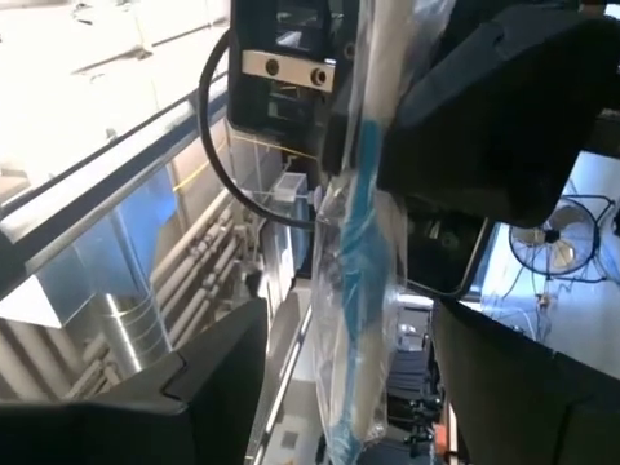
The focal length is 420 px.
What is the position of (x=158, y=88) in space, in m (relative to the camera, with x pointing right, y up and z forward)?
(-1.070, 1.017, 2.973)

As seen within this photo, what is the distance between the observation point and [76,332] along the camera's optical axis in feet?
7.47

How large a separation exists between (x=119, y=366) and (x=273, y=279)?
7.897 feet

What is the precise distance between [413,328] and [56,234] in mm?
3731

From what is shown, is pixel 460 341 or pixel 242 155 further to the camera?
pixel 242 155

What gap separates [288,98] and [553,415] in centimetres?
14.8

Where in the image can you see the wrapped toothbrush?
(354, 246)

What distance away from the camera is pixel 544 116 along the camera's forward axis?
0.366 feet

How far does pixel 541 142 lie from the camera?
0.376 ft

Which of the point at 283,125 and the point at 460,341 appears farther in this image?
the point at 283,125

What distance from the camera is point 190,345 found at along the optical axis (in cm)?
7.5

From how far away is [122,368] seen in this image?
2354mm

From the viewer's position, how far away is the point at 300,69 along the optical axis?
6.55 inches

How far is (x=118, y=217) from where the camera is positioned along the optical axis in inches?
75.72

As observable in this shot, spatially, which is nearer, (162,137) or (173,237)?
(162,137)

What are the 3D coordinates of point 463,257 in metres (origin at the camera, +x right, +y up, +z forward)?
(0.065, -0.011, 0.177)

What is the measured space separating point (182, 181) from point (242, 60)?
10.677 feet

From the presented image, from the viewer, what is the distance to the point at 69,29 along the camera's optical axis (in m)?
2.26
